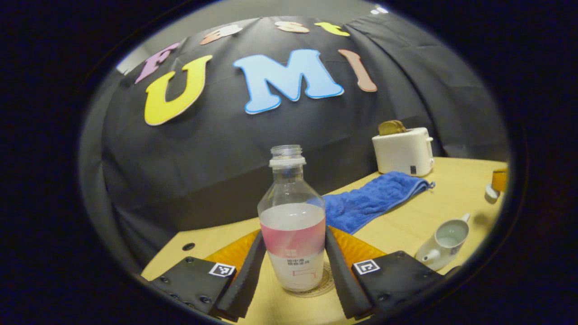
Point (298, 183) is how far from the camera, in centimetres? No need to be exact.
It's about 12cm away.

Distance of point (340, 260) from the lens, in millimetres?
The camera is 76mm from point (340, 260).

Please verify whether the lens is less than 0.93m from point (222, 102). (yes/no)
Yes.

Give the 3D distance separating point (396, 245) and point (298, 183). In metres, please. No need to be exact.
Best guess: 0.25m.

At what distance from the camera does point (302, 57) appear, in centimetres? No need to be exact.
Maybe 49cm.

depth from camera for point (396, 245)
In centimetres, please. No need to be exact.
Somewhere near 17cm.

